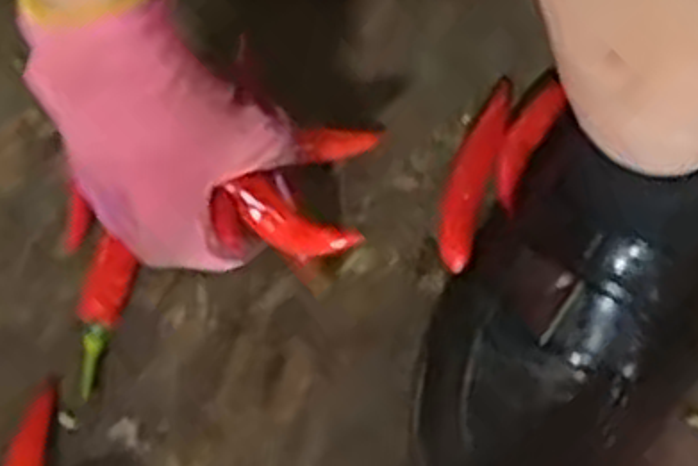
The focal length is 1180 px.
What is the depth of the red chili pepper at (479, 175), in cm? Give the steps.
Endpoints: (501, 78), (444, 267)
Physical size ≈ 9.8 cm
Apparent size = √((501 − 444)² + (267 − 78)²) = 197 px
Depth = focal length × physical size ÷ apparent size = 1180 × 9.8 ÷ 197 = 58.7 cm
